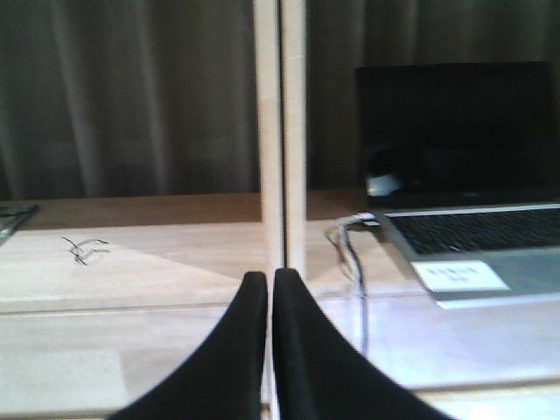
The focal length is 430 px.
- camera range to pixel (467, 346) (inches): 20.4
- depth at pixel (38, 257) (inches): 21.5
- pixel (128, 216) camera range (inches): 26.3
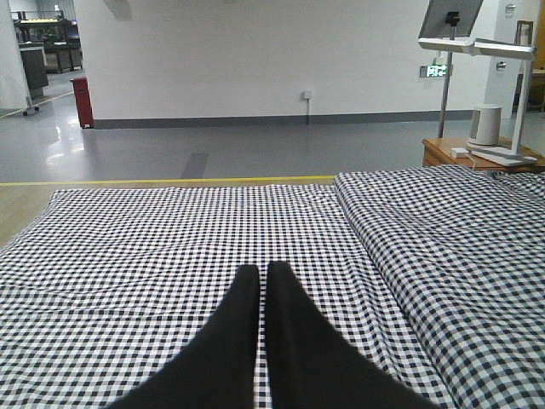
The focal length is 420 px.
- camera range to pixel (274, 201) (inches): 55.4
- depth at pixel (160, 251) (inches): 43.3
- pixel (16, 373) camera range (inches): 27.9
